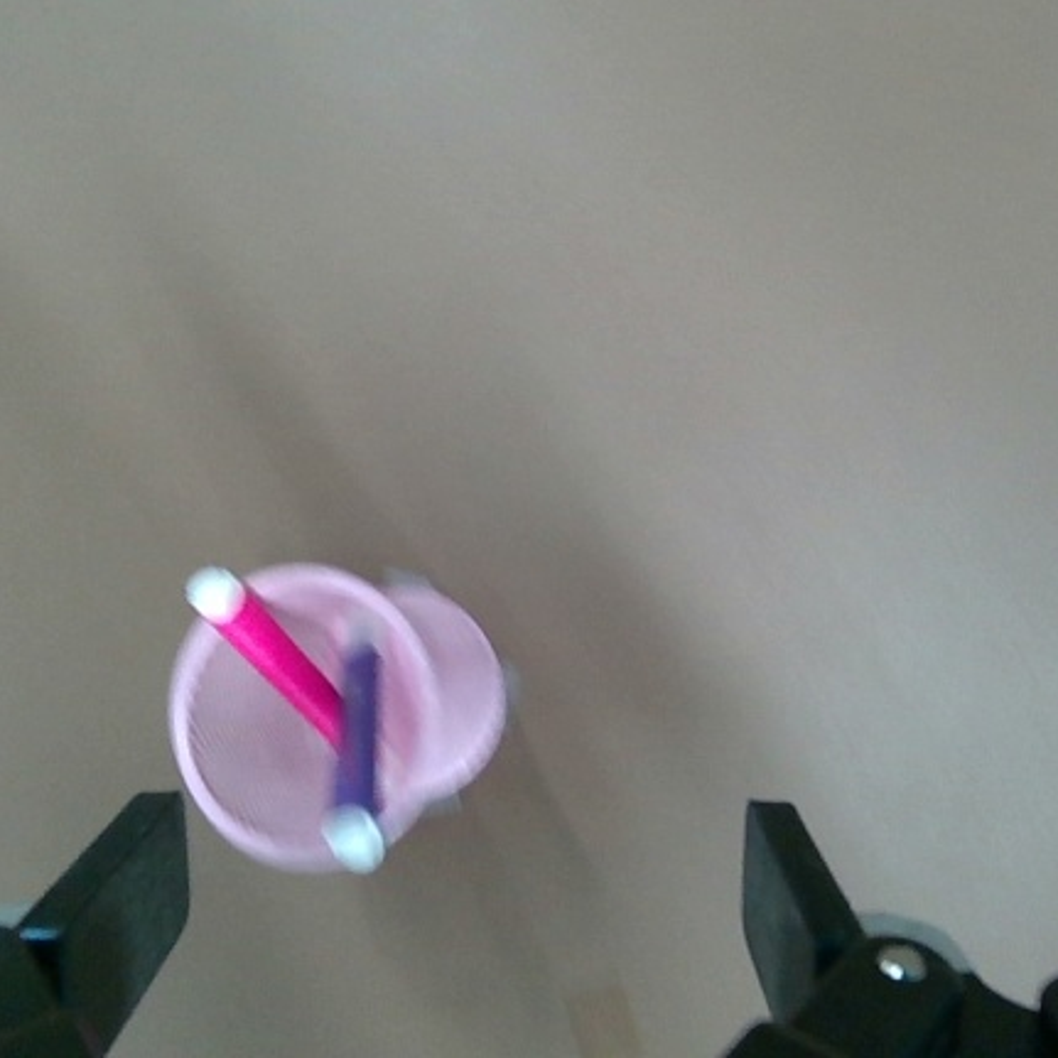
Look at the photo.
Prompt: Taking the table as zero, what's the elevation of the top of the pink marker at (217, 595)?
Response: 12.3 cm.

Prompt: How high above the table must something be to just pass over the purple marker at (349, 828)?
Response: 11.0 cm.

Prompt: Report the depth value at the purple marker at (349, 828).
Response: 27.4 cm.

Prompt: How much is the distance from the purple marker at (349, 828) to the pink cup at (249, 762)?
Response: 5.0 cm.

